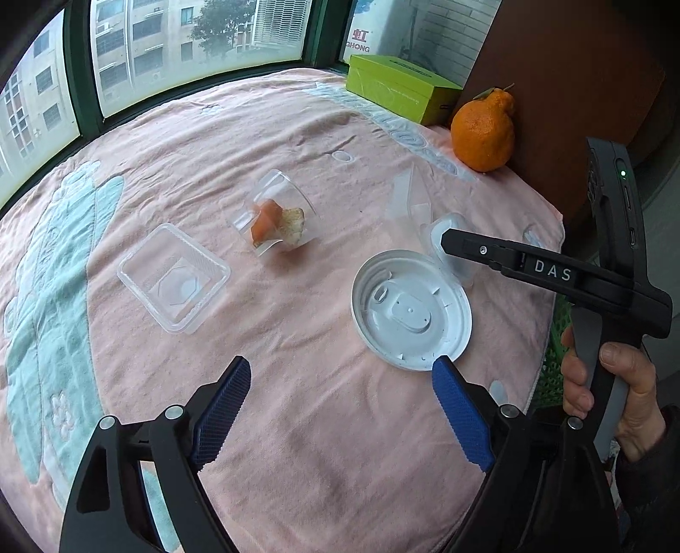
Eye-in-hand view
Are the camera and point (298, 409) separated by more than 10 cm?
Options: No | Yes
Yes
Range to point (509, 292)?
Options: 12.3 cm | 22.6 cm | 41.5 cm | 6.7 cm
22.6 cm
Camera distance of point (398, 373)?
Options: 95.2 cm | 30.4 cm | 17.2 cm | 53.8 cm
17.2 cm
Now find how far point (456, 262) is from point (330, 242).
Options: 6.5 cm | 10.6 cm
10.6 cm
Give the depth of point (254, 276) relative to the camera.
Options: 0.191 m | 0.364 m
0.191 m
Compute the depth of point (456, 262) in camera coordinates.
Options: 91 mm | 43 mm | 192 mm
192 mm
